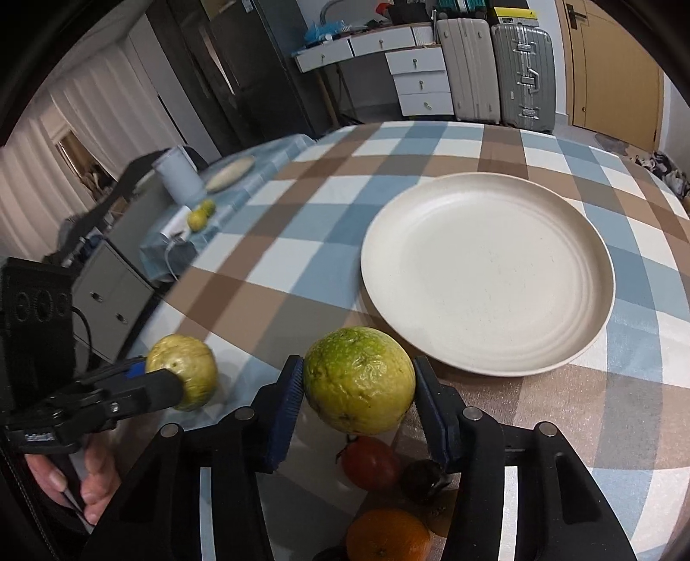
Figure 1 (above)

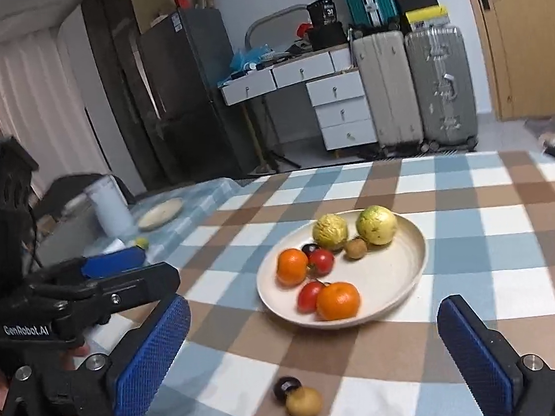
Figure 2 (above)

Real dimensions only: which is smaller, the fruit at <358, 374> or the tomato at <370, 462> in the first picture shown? the tomato
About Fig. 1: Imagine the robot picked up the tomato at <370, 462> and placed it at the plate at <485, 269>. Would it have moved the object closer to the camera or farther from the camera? farther
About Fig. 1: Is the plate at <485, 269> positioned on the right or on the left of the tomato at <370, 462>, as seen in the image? right
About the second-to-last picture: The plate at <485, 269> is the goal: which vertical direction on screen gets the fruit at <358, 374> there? up
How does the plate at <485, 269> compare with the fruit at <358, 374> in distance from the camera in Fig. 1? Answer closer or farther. farther
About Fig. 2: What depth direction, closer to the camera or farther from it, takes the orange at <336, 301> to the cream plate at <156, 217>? farther
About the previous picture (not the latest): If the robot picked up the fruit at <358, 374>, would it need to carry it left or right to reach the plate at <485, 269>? right
